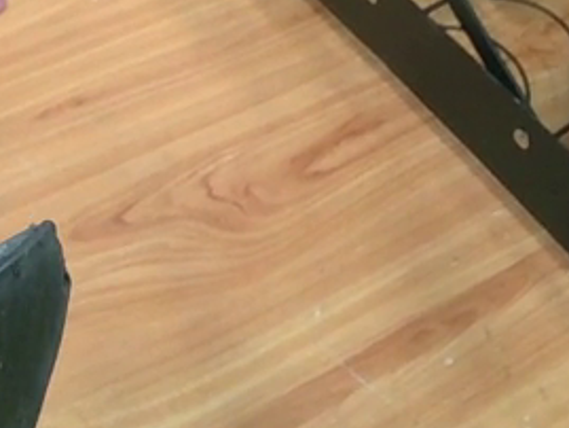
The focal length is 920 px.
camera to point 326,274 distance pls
About 0.391 m.
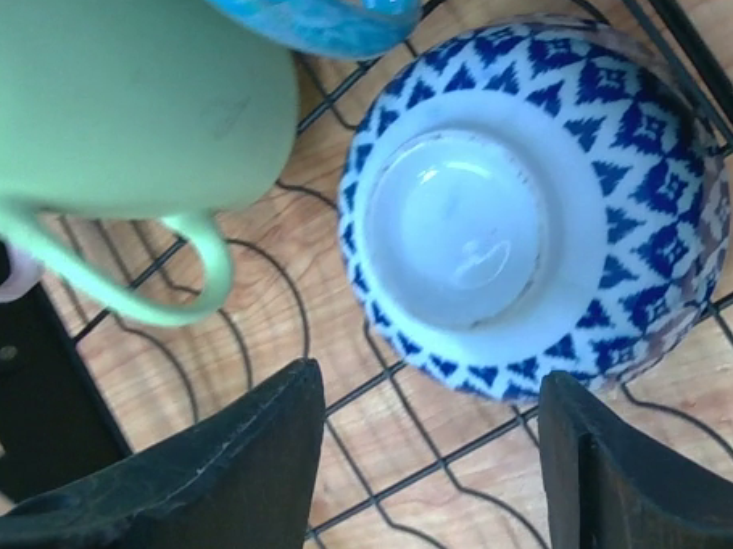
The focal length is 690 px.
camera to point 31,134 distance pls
About 0.181 m.
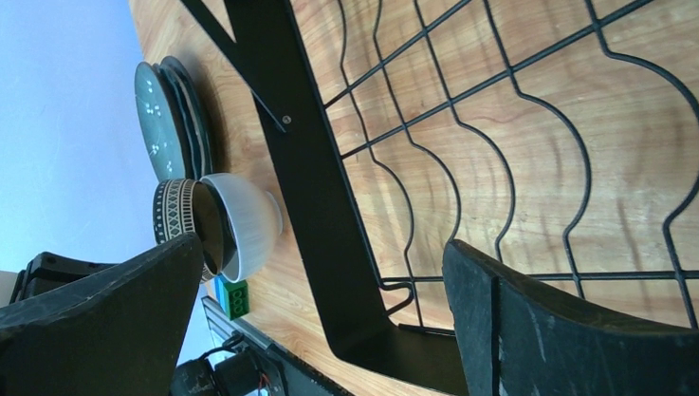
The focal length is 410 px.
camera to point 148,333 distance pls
About 0.107 m.
